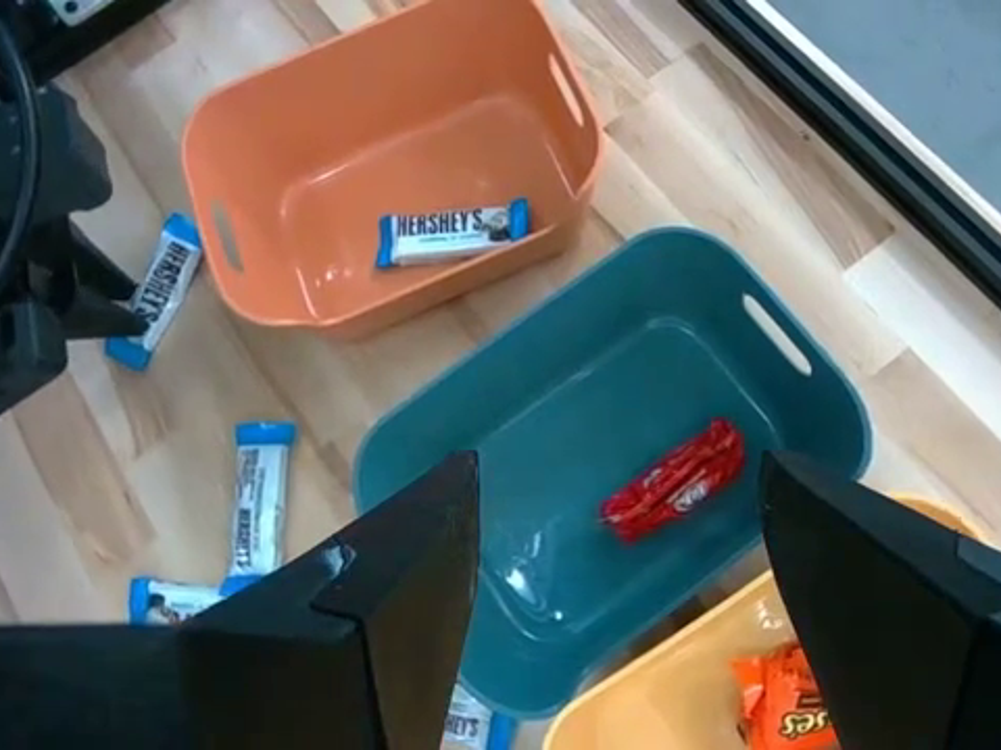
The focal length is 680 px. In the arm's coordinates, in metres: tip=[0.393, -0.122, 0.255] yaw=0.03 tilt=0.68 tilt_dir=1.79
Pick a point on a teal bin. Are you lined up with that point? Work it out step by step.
Teal bin: pixel (645, 355)
Spot straight below the gripper: (668, 557)
Offset right in the image ≈ -0.009 m
Offset up in the image ≈ 0.108 m
Image right, in the arm's axes = (cos(yaw), sin(yaw)) = (cos(0.03), sin(0.03)) = (1.000, 0.030)
Image up, in the arm's axes = (-sin(yaw), cos(yaw)) = (-0.030, 1.000)
Move = offset right × image right + offset up × image up = -0.009 × (1.000, 0.030) + 0.108 × (-0.030, 1.000) = (-0.012, 0.108) m
Goal = tip + move = (0.393, -0.122) + (-0.012, 0.108) = (0.381, -0.014) m
Length of the move = √((-0.012)² + 0.108²) = 0.109 m
Lined up (within 0.02 m)? 0.109 ≥ 0.02, so no
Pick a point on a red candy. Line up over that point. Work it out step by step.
Red candy: pixel (695, 469)
Spot straight below the gripper: (668, 557)
Offset right in the image ≈ 0.016 m
Offset up in the image ≈ 0.043 m
Image right, in the arm's axes = (cos(yaw), sin(yaw)) = (cos(0.03), sin(0.03)) = (1.000, 0.030)
Image up, in the arm's axes = (-sin(yaw), cos(yaw)) = (-0.030, 1.000)
Move = offset right × image right + offset up × image up = 0.016 × (1.000, 0.030) + 0.043 × (-0.030, 1.000) = (0.015, 0.043) m
Goal = tip + move = (0.393, -0.122) + (0.015, 0.043) = (0.408, -0.079) m
Length of the move = √(0.015² + 0.043²) = 0.046 m
Lined up already (within 0.02 m)? 0.046 ≥ 0.02, so no
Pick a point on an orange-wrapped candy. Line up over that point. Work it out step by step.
Orange-wrapped candy: pixel (783, 711)
Spot straight below the gripper: (668, 557)
Offset right in the image ≈ 0.050 m
Offset up in the image ≈ -0.069 m
Image right, in the arm's axes = (cos(yaw), sin(yaw)) = (cos(0.03), sin(0.03)) = (1.000, 0.030)
Image up, in the arm's axes = (-sin(yaw), cos(yaw)) = (-0.030, 1.000)
Move = offset right × image right + offset up × image up = 0.050 × (1.000, 0.030) + (-0.069) × (-0.030, 1.000) = (0.052, -0.068) m
Goal = tip + move = (0.393, -0.122) + (0.052, -0.068) = (0.445, -0.190) m
Length of the move = √(0.052² + (-0.068)²) = 0.086 m
Lined up already (within 0.02 m)? 0.086 ≥ 0.02, so no
